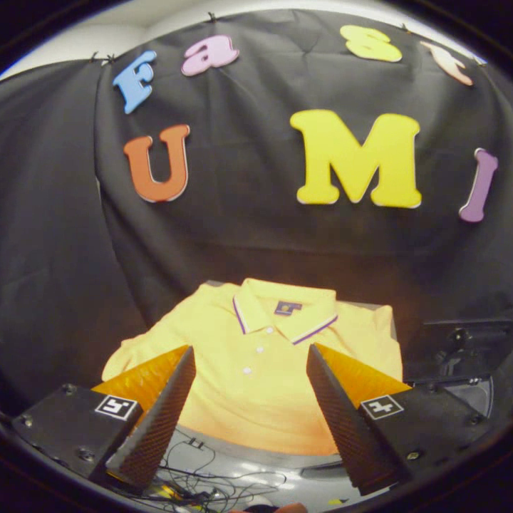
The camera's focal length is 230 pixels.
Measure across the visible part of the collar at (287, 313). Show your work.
Real span ~ 19.0 cm
Endpoints: (232, 305), (335, 320)
Span in the image = sqrt((335 - 232)**2 + (320 - 305)**2) = 104 px
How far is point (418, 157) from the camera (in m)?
0.47
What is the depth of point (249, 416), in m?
0.23
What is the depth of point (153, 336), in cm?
37.6
